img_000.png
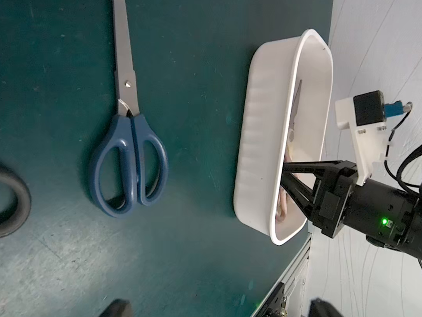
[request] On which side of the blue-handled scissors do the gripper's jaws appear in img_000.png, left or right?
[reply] right
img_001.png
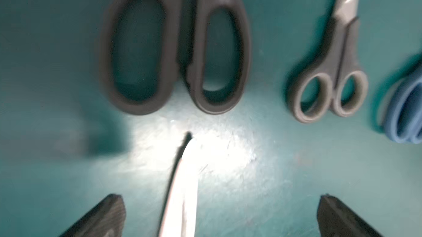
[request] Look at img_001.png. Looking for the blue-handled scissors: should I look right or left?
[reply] right
